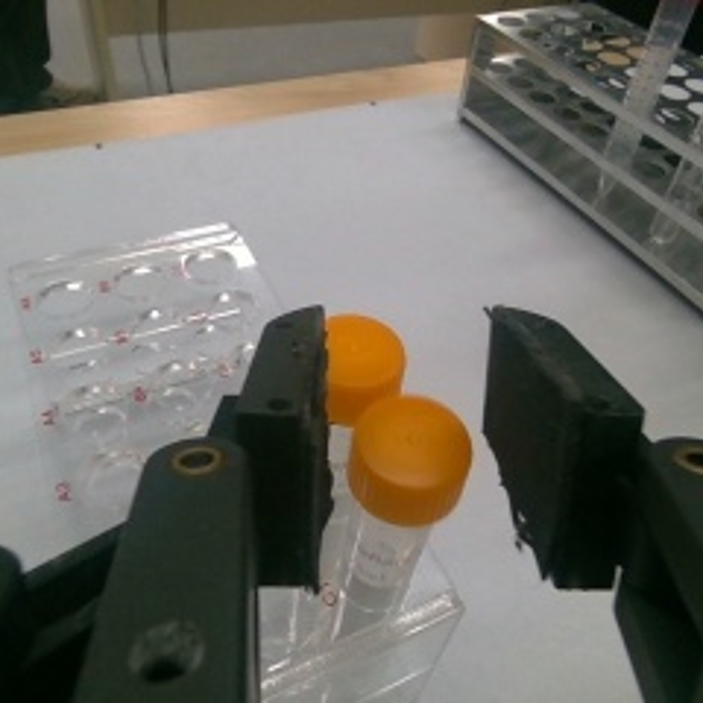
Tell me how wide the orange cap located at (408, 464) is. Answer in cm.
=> The width of the orange cap located at (408, 464) is 1.8 centimeters.
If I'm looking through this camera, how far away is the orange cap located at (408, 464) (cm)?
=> From where the picture was taken, the orange cap located at (408, 464) is about 9.8 centimeters away.
